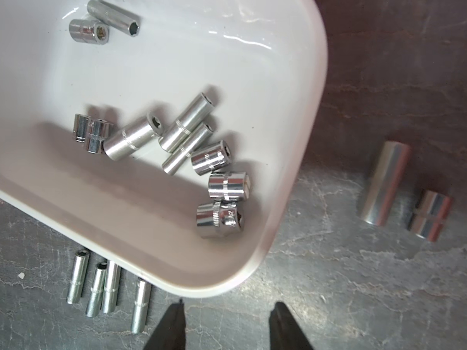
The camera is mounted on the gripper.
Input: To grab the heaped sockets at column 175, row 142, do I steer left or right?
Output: left
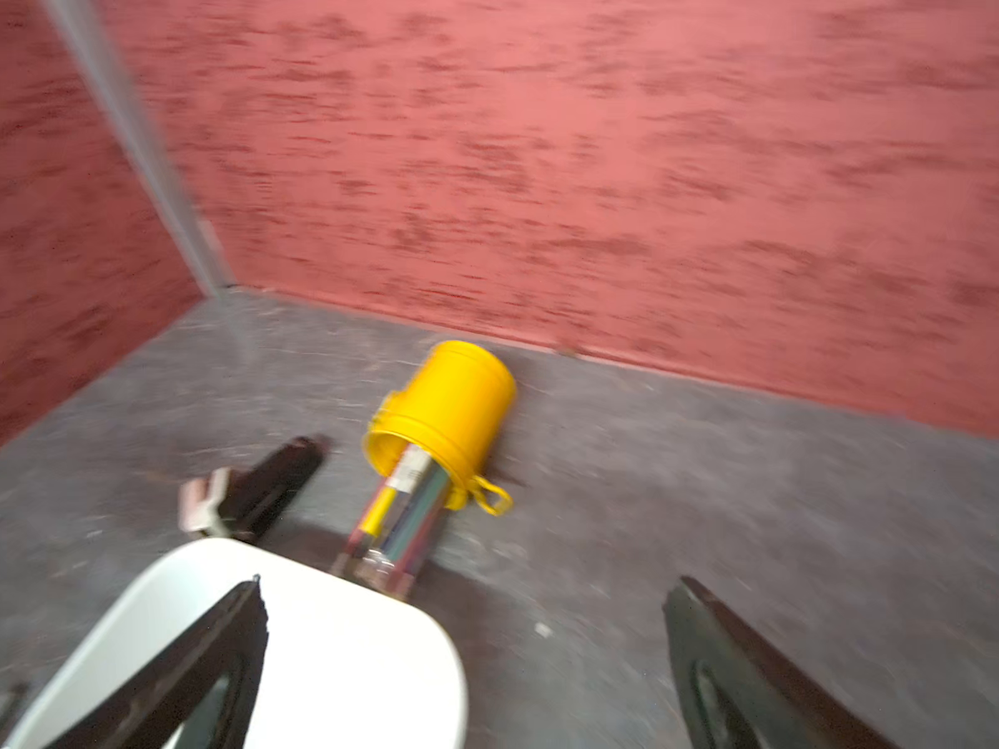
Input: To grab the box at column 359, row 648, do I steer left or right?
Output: left
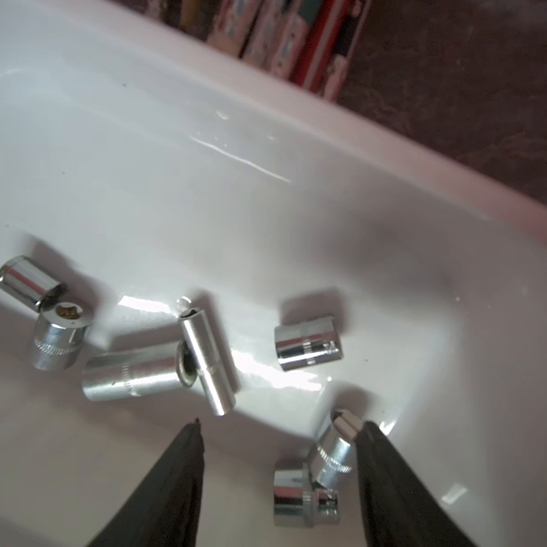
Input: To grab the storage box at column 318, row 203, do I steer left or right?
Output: right
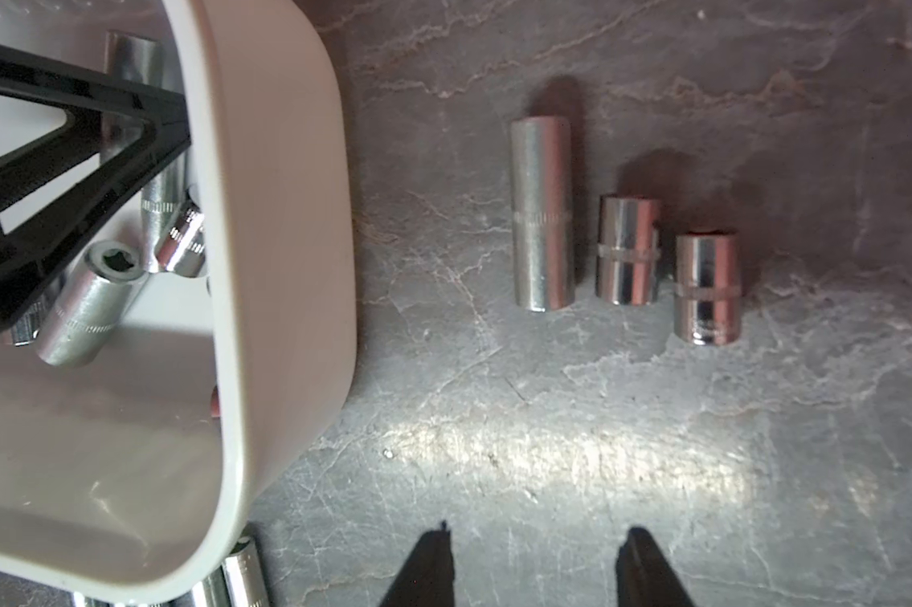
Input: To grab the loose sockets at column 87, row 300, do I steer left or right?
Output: left
